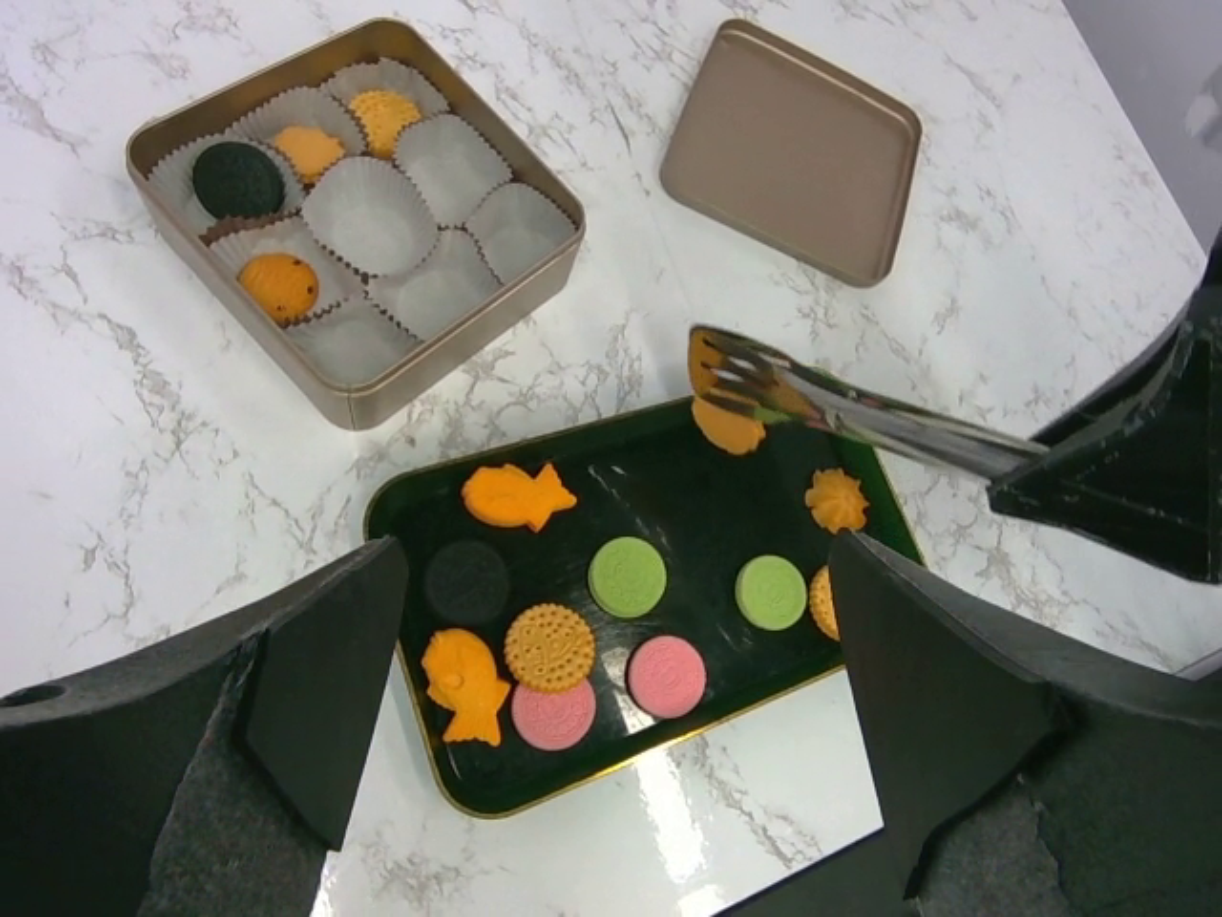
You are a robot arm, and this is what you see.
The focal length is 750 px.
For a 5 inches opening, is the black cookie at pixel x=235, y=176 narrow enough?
yep
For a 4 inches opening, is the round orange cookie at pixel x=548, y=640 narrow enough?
yep
